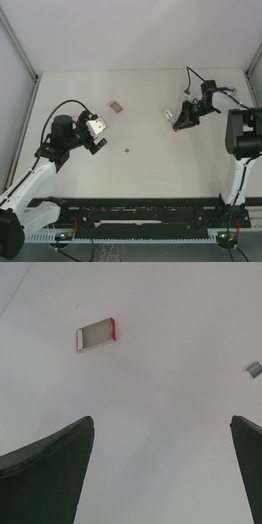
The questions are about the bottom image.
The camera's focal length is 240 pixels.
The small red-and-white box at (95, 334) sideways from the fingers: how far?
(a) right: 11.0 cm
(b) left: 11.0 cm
(b) left: 11.0 cm
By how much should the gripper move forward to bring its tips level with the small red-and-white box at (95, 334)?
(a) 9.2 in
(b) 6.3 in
(a) 9.2 in
